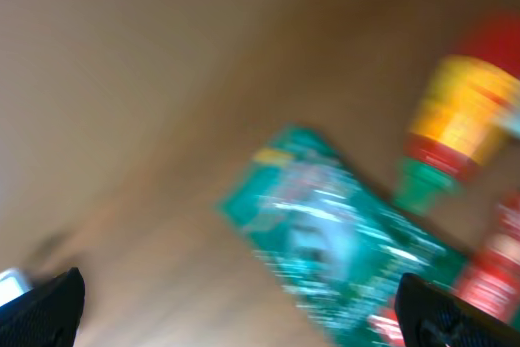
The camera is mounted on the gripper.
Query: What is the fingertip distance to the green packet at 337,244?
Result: Roughly 23.8 cm.
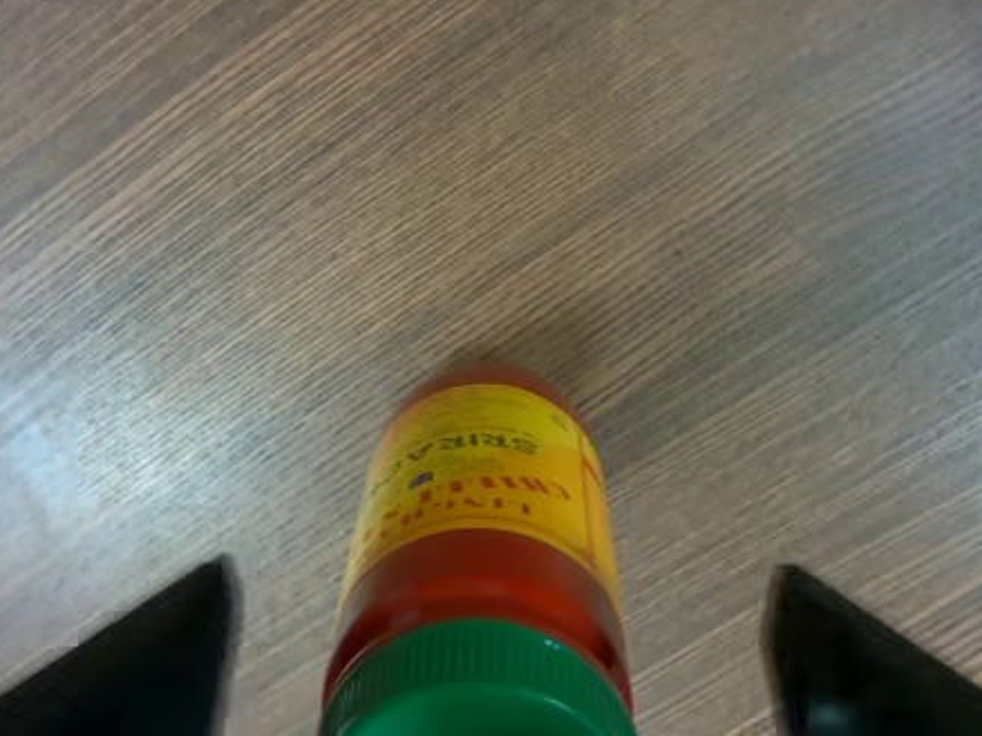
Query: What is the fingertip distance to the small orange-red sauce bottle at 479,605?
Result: Roughly 1.0 cm.
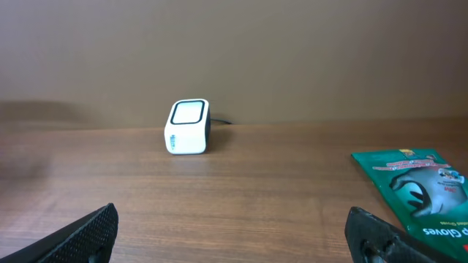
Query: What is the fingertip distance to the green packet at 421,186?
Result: Roughly 37.2 cm.
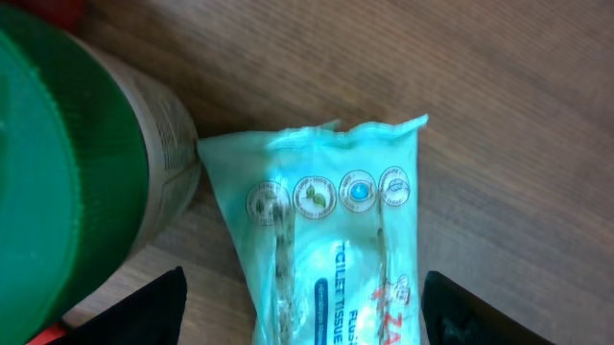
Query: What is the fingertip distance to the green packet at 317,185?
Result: Roughly 3.2 cm.
